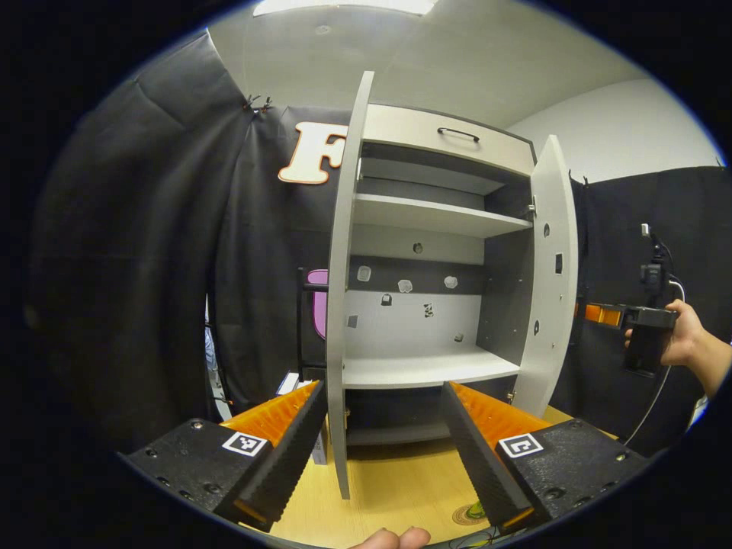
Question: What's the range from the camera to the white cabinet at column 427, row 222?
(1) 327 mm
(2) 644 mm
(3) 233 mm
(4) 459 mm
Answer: (2)

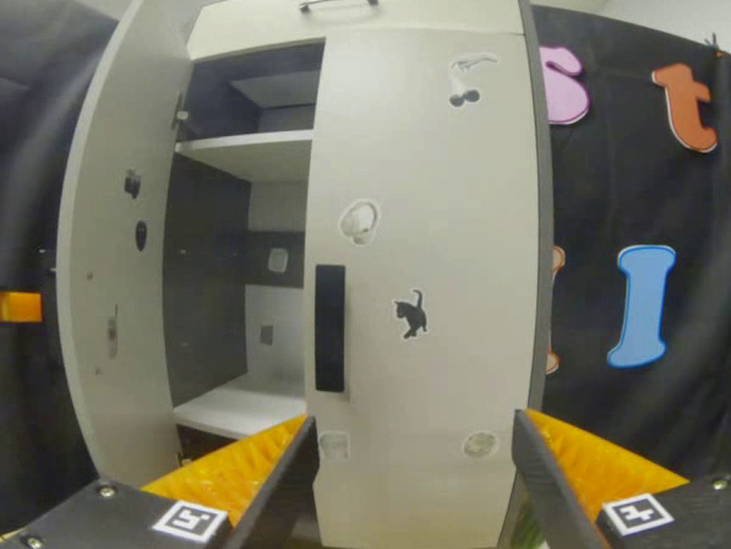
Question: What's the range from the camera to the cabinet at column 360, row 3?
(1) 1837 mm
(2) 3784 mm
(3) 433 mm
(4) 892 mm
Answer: (3)

